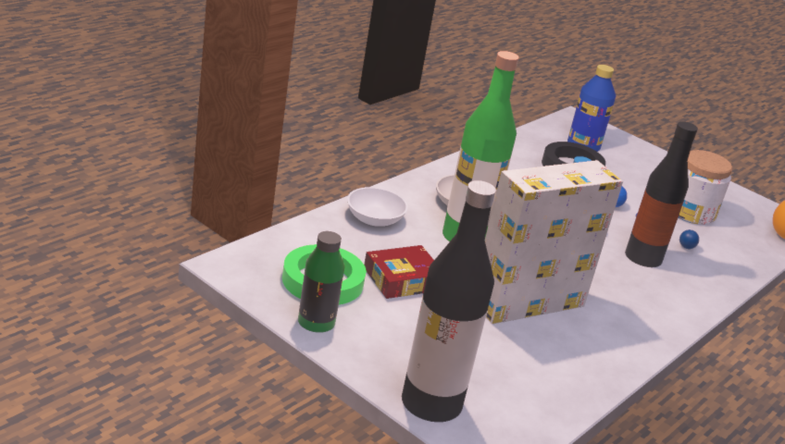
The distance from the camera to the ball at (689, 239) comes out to 1.70 metres.
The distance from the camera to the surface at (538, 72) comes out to 4.32 metres.
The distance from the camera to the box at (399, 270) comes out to 1.47 metres.
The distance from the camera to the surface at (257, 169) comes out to 2.73 metres.
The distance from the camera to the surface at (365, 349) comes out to 1.36 metres.
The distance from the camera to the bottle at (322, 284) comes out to 1.33 metres.
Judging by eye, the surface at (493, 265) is 1.43 metres from the camera.
